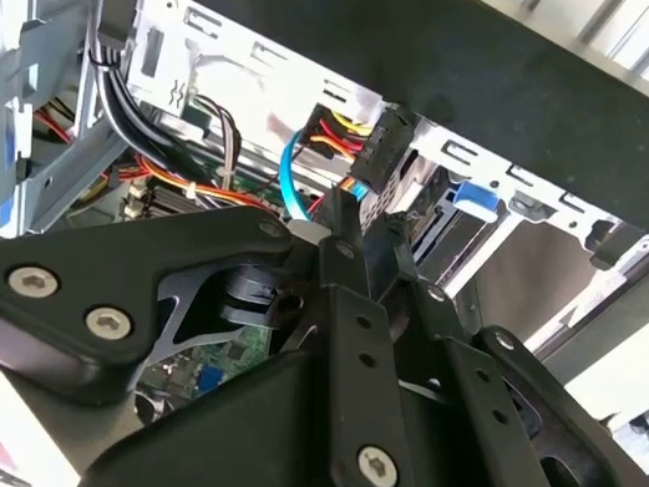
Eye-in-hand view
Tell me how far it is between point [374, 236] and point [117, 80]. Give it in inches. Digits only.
5.1

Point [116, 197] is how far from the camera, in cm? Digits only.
39.5

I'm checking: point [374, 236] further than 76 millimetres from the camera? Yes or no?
yes

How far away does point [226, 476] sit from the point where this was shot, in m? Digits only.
0.059

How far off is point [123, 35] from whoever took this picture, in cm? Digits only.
15.6

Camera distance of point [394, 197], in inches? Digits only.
8.8

